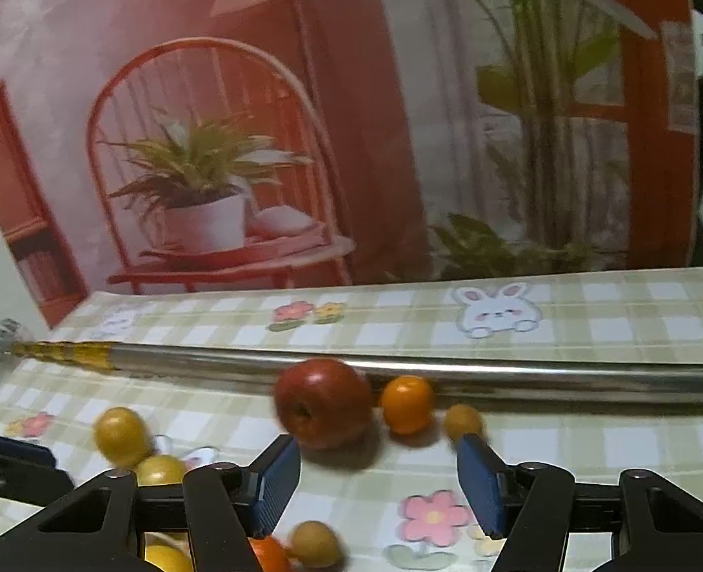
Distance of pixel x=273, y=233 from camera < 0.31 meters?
No.
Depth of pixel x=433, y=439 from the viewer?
Approx. 0.304 meters.
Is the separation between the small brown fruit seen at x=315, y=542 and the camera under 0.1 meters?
No.
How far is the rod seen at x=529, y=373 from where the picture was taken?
Approx. 0.297 meters.
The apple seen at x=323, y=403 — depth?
Approx. 0.294 meters.
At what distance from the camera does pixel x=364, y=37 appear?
Approx. 0.553 meters.
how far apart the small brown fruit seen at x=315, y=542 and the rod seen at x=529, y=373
Approx. 0.172 meters.
